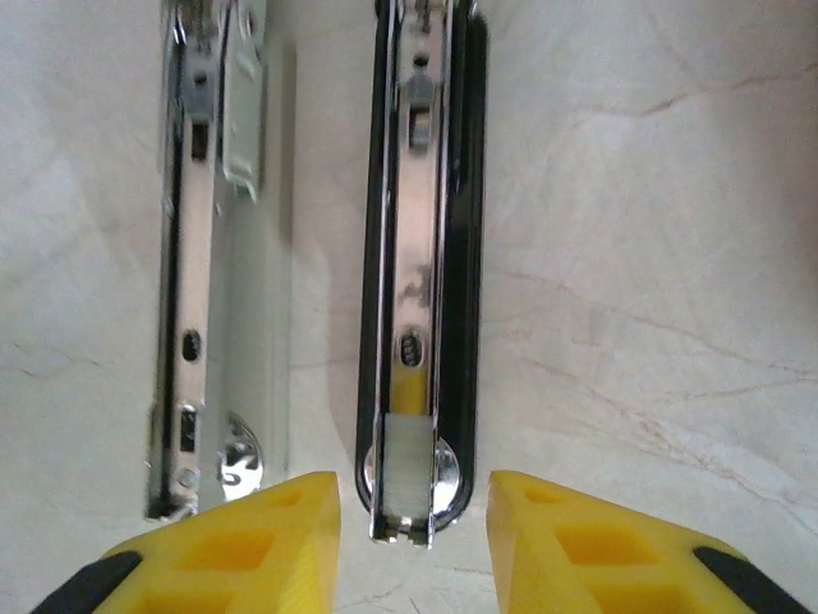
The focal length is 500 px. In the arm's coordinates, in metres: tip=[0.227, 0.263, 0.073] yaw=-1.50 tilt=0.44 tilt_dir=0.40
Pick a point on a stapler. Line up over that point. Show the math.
Stapler: pixel (217, 444)
Where the gripper would land: (430, 444)
Error right in the picture ≈ -0.060 m
Error up in the picture ≈ -0.005 m
Picture right, in the arm's axes = (cos(yaw), sin(yaw)) = (cos(-1.50), sin(-1.50)) = (0.071, -0.997)
Picture up, in the arm's axes = (-sin(yaw), cos(yaw)) = (0.997, 0.071)
Move = error right * picture right + error up * picture up = -0.060 * (0.071, -0.997) + (-0.005) * (0.997, 0.071) = (-0.009, 0.059) m
Target = tip + move = (0.227, 0.263) + (-0.009, 0.059) = (0.218, 0.322) m
Distance to move = sqrt((-0.009)^2 + 0.059^2) = 0.060 m
Lined up to begin with (within 0.02 m)? 0.060 >= 0.02, so no
